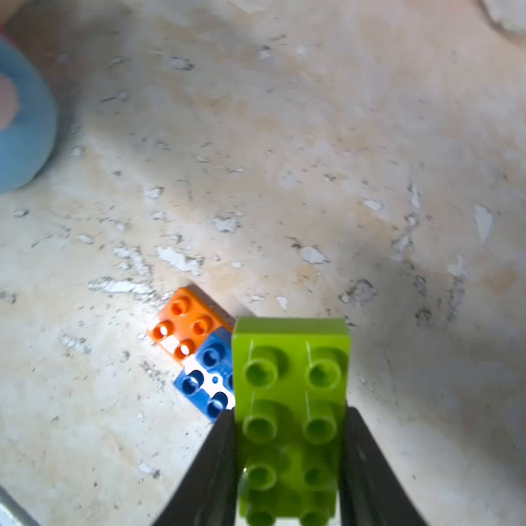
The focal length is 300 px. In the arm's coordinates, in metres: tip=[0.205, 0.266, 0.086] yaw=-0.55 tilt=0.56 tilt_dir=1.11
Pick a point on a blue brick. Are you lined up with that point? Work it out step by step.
Blue brick: pixel (205, 378)
Spot straight below the gripper: (280, 424)
Offset right in the image ~ -0.040 m
Offset up in the image ~ -0.001 m
Image right, in the arm's axes = (cos(yaw), sin(yaw)) = (cos(-0.55), sin(-0.55)) = (0.853, -0.523)
Image up, in the arm's axes = (-sin(yaw), cos(yaw)) = (0.523, 0.853)
Move = offset right * image right + offset up * image up = -0.040 * (0.853, -0.523) + (-0.001) * (0.523, 0.853) = (-0.035, 0.020) m
Goal = tip + move = (0.205, 0.266) + (-0.035, 0.020) = (0.170, 0.286) m
Distance to move = sqrt((-0.035)**2 + 0.020**2) = 0.040 m
Lined up (within 0.02 m)? 0.040 >= 0.02, so no
